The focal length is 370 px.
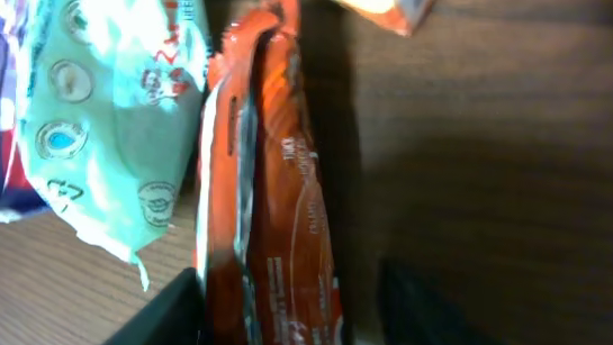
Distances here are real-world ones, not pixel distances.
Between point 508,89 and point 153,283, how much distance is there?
0.433 ft

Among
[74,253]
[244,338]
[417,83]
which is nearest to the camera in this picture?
[244,338]

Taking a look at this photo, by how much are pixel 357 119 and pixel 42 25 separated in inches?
3.59

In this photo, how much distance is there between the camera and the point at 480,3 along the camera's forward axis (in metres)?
0.09

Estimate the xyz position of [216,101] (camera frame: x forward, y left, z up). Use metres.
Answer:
(0.085, 0.021, 0.017)

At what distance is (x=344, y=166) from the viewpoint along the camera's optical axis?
0.348ft

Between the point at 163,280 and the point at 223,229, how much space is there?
0.07m

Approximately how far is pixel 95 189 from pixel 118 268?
6.8 cm

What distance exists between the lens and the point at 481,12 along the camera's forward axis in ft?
0.30

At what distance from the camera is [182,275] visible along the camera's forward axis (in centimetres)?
8.6

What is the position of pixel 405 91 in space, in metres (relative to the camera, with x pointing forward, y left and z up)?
(0.099, -0.026, 0.022)

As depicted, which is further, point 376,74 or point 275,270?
point 376,74

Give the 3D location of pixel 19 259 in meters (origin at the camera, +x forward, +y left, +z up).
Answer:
(0.175, 0.145, -0.044)

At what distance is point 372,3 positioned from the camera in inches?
3.12

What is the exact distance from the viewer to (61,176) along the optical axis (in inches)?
3.52

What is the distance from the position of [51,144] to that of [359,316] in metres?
0.10

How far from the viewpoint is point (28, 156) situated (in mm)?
89

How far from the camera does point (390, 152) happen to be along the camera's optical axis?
0.330ft

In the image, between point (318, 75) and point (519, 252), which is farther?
point (318, 75)

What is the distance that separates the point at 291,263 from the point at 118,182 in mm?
51

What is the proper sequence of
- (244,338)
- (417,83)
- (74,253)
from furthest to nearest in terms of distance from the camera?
1. (74,253)
2. (417,83)
3. (244,338)

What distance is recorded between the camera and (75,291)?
156 mm
